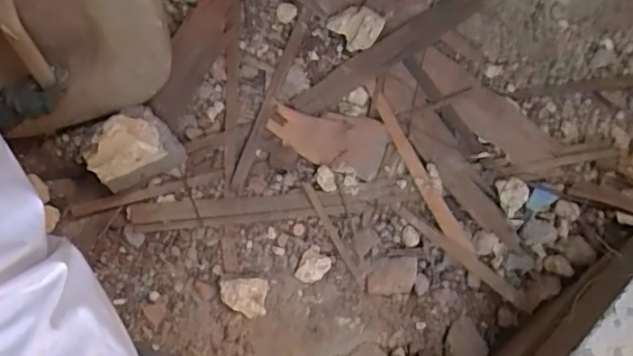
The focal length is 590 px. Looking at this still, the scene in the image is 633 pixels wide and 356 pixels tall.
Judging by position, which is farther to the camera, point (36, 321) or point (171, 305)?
point (171, 305)

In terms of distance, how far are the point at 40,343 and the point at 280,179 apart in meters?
0.364

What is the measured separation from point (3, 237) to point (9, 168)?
38 millimetres

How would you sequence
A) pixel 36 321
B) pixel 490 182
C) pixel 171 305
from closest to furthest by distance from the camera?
1. pixel 36 321
2. pixel 171 305
3. pixel 490 182

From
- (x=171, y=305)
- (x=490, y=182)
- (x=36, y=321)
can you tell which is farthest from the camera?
(x=490, y=182)

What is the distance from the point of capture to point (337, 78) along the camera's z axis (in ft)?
2.241

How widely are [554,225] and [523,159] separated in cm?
7.8

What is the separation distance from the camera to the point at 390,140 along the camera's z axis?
0.661 metres

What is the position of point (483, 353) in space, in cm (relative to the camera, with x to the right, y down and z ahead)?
(16.2, 17.1, 58.7)

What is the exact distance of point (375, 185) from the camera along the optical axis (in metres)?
0.648

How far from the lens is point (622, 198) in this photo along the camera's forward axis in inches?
25.16

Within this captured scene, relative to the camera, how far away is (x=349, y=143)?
66.1 centimetres

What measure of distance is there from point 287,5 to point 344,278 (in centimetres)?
32.4

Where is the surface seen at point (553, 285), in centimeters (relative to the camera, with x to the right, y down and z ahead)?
(22.8, 10.4, 58.8)

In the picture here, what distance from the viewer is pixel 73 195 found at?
1.979 ft

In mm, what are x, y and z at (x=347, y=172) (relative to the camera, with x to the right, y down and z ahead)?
(33, -6, 651)

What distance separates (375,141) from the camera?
26.14 inches

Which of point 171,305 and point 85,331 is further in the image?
point 171,305

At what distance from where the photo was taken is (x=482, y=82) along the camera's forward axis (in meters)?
0.684

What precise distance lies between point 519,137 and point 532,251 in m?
0.129

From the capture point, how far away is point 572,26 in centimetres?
69.5

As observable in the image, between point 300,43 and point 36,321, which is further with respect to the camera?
point 300,43

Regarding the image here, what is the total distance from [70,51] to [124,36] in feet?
0.207
